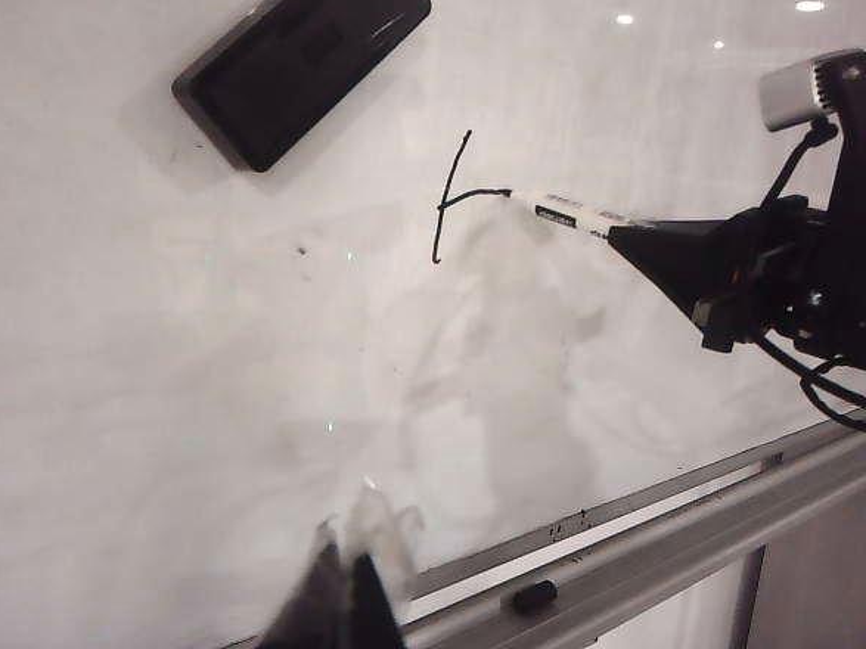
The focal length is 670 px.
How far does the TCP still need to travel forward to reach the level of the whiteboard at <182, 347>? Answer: 20.5 centimetres ahead.
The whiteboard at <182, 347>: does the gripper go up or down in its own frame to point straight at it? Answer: In gripper coordinates, the vertical direction toward the whiteboard at <182, 347> is down.
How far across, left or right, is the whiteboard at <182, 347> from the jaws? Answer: For the whiteboard at <182, 347>: 10.1 centimetres to the left.
